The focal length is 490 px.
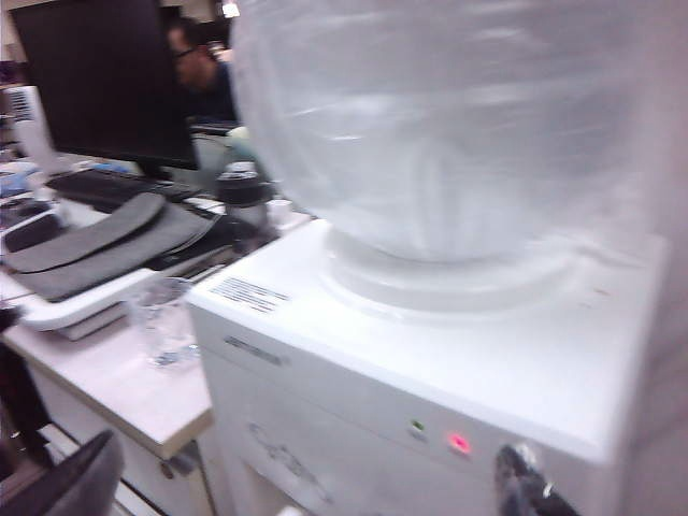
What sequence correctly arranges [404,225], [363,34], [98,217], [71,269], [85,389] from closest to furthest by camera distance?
[363,34], [404,225], [85,389], [71,269], [98,217]

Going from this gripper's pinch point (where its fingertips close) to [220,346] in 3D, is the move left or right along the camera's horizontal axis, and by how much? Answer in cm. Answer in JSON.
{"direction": "left", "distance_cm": 8.8}

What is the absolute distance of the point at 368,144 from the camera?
0.842 ft

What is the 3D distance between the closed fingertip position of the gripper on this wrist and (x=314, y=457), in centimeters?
26.3

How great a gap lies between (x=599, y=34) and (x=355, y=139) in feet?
0.41

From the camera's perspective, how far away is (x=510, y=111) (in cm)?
23.9

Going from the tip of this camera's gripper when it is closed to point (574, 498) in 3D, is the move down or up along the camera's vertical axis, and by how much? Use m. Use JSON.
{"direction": "down", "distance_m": 0.074}

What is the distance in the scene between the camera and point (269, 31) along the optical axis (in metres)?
0.26

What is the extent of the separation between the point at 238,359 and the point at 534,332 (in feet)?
0.67

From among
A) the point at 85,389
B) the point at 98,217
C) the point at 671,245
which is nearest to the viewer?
the point at 671,245

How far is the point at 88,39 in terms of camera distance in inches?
39.64

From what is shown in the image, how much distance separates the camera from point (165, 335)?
0.69m

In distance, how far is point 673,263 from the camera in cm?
44.2

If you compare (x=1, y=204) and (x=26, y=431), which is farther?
(x=26, y=431)

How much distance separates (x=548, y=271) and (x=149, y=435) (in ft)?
1.45

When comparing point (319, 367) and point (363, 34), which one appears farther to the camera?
point (319, 367)

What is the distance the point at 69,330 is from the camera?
2.253 ft

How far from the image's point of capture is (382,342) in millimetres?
298

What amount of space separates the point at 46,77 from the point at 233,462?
3.746ft

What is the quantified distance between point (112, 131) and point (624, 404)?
1.13 metres

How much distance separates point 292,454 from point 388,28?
0.936 ft

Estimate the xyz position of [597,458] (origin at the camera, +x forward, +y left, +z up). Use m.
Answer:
(0.216, -0.108, -0.089)

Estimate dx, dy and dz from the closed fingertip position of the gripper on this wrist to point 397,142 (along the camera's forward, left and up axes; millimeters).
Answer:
(156, -33, 96)

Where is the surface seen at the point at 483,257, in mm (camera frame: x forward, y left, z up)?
(321, -87, -1)

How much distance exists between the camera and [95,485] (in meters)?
0.08

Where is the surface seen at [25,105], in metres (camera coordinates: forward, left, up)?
(1.339, 0.888, 0.411)

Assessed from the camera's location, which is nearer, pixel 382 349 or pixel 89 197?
pixel 382 349
